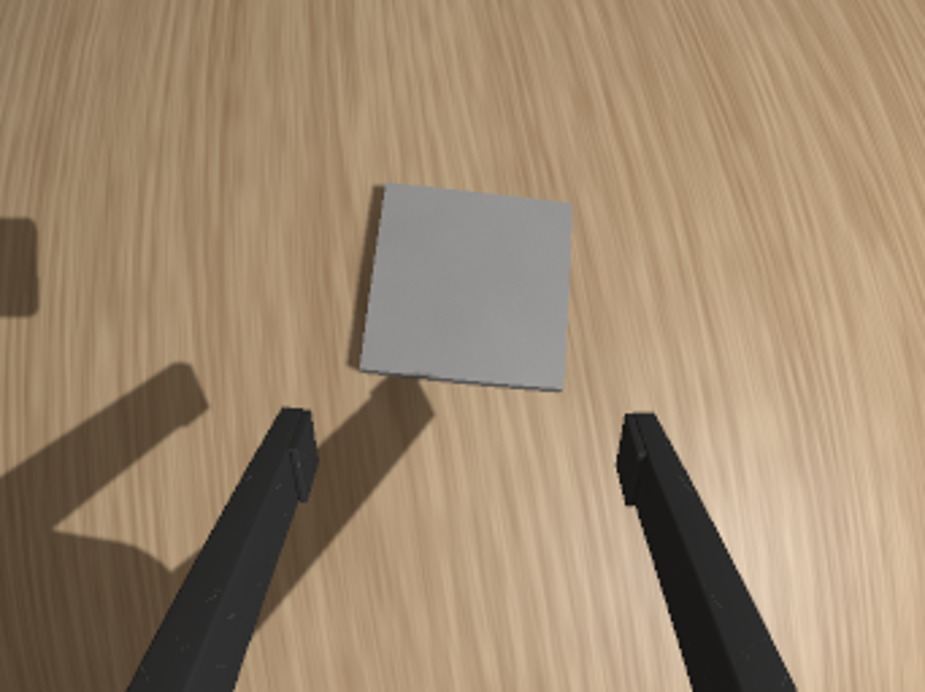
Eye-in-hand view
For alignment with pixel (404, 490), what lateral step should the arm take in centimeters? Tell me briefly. For pixel (404, 490): 2.1 centimeters to the left.
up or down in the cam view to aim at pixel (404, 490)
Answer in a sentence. It has to go down to point at pixel (404, 490).
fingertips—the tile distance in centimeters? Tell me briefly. Around 9.0 centimeters, I'd say.
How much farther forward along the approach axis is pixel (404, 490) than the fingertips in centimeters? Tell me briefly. About 4.9 centimeters, forward only.
